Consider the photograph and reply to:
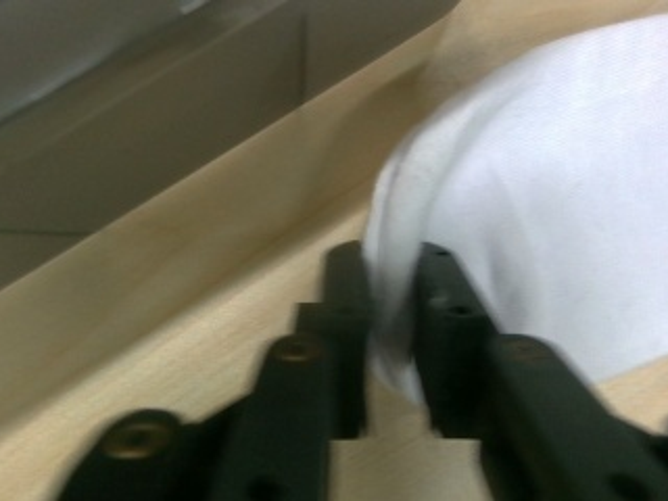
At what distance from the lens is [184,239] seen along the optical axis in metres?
0.114

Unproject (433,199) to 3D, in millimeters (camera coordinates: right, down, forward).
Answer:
(22, -11, 99)

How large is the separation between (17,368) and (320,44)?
0.104 m

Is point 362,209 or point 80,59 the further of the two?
point 362,209

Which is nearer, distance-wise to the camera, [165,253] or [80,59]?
[80,59]

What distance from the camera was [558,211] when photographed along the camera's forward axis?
100 millimetres

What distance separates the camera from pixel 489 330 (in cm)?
7.3

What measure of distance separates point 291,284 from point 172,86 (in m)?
0.063

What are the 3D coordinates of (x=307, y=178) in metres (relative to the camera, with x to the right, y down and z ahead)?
(-0.007, -0.018, 0.117)

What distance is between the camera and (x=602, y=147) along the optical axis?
0.339 ft

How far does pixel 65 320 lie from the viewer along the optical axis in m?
0.112

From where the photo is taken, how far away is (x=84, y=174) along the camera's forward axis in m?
0.073

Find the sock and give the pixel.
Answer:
(612, 188)

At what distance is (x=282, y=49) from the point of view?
0.073 metres

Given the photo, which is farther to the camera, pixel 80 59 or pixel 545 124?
pixel 545 124

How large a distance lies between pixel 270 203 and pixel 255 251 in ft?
0.042

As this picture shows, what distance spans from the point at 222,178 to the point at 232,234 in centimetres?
1.5

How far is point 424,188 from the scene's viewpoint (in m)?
0.099
